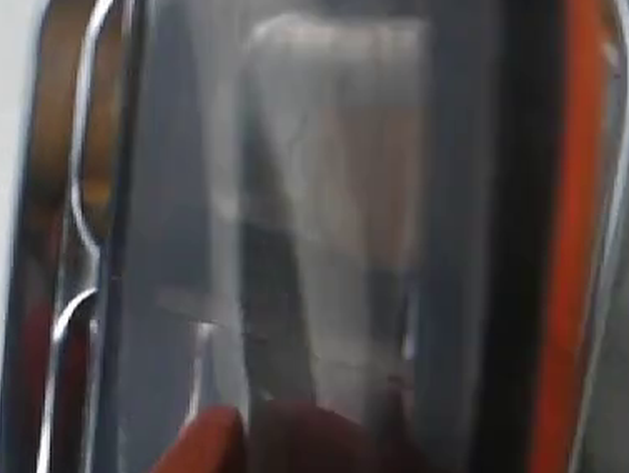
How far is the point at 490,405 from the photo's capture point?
68mm

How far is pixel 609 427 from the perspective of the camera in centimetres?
18.0

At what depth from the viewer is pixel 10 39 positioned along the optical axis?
29.0 centimetres

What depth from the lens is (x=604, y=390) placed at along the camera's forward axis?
0.180 m

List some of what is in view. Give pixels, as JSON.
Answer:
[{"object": "dark translucent lid", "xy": [335, 194]}]
